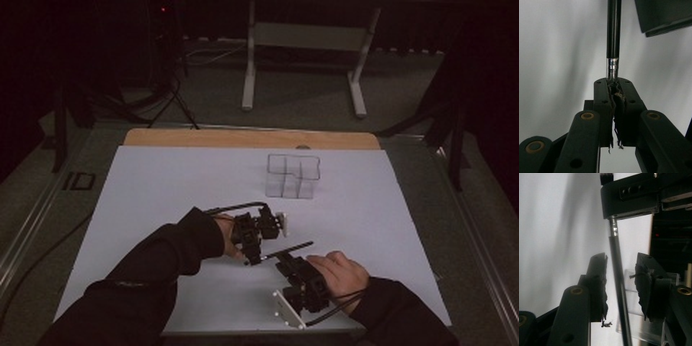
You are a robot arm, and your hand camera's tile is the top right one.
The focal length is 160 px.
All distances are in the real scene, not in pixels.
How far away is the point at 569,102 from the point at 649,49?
0.102 m

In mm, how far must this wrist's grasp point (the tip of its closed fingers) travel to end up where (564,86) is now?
65

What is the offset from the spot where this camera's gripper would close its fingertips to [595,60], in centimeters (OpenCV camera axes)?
(-1.4, -3.4, 4.6)

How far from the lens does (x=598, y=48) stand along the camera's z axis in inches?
6.20

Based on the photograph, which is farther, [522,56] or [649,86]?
[649,86]

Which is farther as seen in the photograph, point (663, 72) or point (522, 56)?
point (663, 72)

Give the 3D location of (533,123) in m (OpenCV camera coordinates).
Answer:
(-0.076, 0.040, 0.162)

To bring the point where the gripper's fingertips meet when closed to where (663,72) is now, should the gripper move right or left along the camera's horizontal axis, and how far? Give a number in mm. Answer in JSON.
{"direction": "right", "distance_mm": 60}

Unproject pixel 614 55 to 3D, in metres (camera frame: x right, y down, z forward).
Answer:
(0.005, -0.016, 0.084)

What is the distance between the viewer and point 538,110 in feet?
0.524

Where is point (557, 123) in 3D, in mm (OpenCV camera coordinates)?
(-52, 40, 166)

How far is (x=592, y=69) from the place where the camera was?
16.1 cm

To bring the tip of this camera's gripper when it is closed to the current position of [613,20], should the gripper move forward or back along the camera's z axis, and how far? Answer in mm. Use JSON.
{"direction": "back", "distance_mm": 35}

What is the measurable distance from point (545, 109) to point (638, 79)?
0.341ft

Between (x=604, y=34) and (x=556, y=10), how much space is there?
0.050 meters

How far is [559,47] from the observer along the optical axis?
0.151 metres

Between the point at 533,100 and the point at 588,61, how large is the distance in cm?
6.9

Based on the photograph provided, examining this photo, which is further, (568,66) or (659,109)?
(659,109)

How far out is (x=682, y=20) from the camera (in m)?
0.085

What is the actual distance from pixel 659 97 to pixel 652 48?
55 mm

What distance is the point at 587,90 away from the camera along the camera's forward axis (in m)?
0.164

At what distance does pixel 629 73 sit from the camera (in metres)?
0.169

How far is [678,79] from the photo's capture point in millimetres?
179

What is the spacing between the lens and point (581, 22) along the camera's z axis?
150 millimetres
